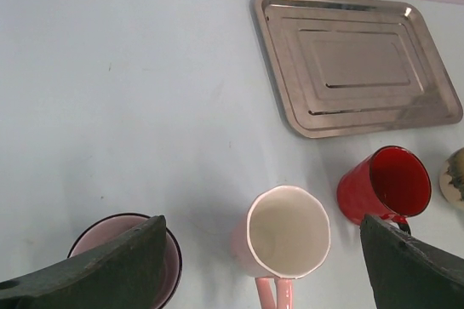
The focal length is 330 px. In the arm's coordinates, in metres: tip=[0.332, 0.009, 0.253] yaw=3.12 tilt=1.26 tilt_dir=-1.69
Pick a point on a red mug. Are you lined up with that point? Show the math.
Red mug: at (388, 185)
Spot straight below the gripper: (201, 275)
Gap right in the image ≈ 0.243 m
Gap up in the image ≈ 0.124 m
Image right, in the arm's axes = (cos(yaw), sin(yaw)) = (cos(3.12), sin(3.12)) = (-1.000, 0.022)
Image up, in the arm's axes = (-sin(yaw), cos(yaw)) = (-0.022, -1.000)
Move = gap right × image right + gap up × image up = 0.243 × (-1.000, 0.022) + 0.124 × (-0.022, -1.000) = (-0.246, -0.119) m
Goal = tip + move = (0.332, 0.009) + (-0.246, -0.119) = (0.086, -0.110) m
Length of the move = √((-0.246)² + (-0.119)²) = 0.273 m
Lined up (within 0.02 m)? 0.273 ≥ 0.02, so no
